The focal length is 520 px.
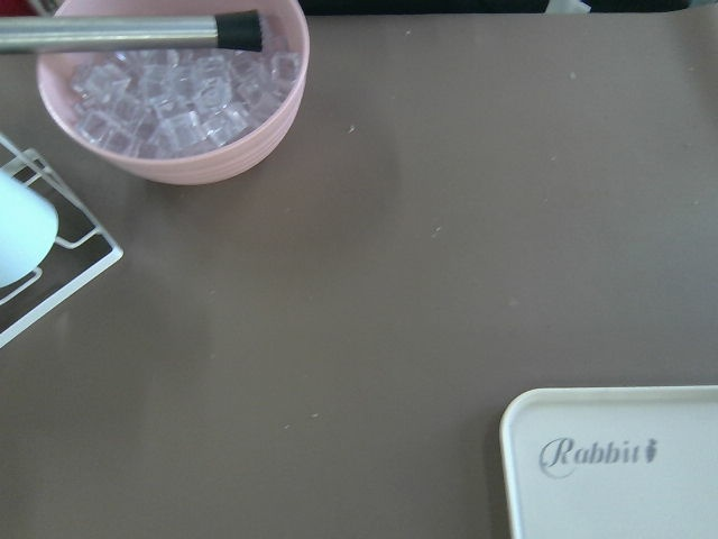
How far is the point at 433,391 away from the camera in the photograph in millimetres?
394

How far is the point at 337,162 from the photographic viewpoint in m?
0.457

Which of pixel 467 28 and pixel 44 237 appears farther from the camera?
pixel 467 28

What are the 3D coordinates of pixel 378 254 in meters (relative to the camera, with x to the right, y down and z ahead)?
(0.016, -0.015, 0.429)

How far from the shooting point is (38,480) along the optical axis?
1.221 ft

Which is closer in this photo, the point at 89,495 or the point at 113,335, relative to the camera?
the point at 89,495

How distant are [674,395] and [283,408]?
293mm

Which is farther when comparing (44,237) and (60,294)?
(60,294)

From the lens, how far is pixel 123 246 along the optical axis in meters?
0.431

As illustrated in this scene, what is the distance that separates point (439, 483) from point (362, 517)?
0.193 ft

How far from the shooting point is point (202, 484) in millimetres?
372

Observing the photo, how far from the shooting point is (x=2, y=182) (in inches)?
12.30

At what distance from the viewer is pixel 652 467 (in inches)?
14.77

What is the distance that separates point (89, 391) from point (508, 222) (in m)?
0.357

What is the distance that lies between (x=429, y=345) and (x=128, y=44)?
0.317 meters

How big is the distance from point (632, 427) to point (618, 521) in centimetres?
6.7

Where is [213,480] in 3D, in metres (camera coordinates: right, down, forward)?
(-0.104, 0.148, 0.373)

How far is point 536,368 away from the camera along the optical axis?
0.399 metres

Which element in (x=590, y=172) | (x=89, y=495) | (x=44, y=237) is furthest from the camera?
(x=590, y=172)

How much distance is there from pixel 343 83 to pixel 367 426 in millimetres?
305

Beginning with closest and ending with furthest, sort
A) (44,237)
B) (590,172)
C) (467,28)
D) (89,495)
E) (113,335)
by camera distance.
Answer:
(44,237) < (89,495) < (113,335) < (590,172) < (467,28)

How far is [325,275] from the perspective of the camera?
1.388 ft

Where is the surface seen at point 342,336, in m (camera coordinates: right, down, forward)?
(-0.013, 0.050, 0.407)
